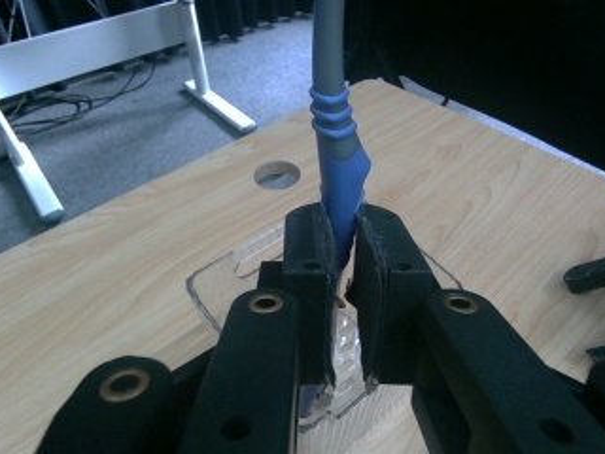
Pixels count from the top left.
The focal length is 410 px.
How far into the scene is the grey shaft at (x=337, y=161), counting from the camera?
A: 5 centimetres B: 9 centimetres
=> B
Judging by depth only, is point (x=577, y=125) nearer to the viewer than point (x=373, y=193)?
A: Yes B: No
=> B
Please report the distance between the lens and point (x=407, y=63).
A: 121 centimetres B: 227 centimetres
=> A
